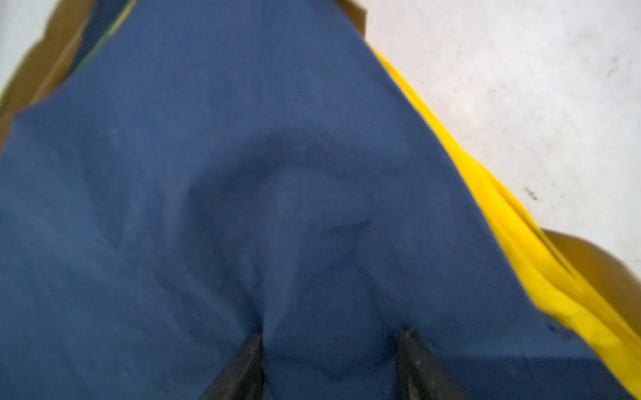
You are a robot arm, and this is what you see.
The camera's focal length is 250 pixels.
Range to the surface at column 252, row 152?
Looks like 3.2 inches.
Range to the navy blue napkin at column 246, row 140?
Looks like 3.1 inches.
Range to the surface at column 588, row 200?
Looks like 4.0 inches.
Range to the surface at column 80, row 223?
Looks like 3.4 inches.
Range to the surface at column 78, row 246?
Looks like 3.4 inches.
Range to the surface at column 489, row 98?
Looks like 4.2 inches.
